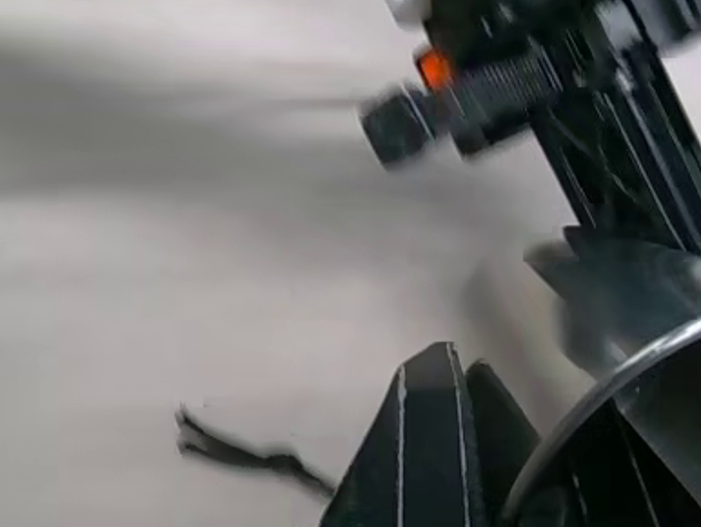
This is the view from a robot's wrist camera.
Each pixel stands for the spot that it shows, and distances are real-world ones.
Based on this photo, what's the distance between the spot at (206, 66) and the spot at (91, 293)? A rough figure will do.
Roughly 0.12 m in a straight line.
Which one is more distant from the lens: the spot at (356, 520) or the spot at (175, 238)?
It would be the spot at (175, 238).
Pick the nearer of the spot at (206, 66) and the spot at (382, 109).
The spot at (382, 109) is nearer the lens.
